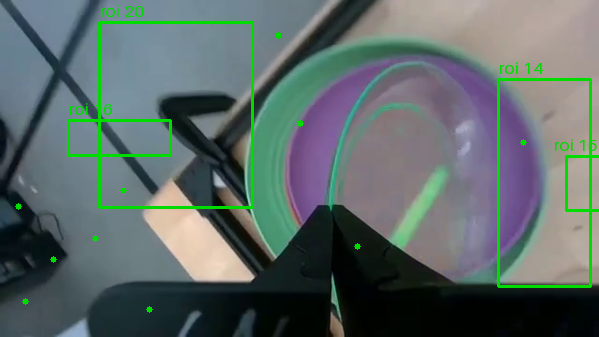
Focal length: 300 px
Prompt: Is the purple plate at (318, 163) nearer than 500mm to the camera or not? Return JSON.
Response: {"estimate": true}

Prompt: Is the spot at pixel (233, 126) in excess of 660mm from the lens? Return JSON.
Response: {"estimate": false}

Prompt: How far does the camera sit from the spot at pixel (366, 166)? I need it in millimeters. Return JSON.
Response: {"estimate_mm": 273}

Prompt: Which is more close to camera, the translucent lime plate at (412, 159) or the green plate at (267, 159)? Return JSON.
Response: {"estimate": "translucent lime plate"}

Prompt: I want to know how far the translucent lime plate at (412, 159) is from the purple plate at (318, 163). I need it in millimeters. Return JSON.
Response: {"estimate_mm": 83}

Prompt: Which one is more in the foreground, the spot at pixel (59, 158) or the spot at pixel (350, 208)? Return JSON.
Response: {"estimate": "spot at pixel (350, 208)"}

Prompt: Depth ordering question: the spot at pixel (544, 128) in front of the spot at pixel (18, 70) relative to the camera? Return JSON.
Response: {"estimate": true}

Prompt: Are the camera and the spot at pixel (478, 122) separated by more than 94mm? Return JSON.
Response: {"estimate": true}

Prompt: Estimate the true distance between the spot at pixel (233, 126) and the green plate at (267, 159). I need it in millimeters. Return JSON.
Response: {"estimate_mm": 62}

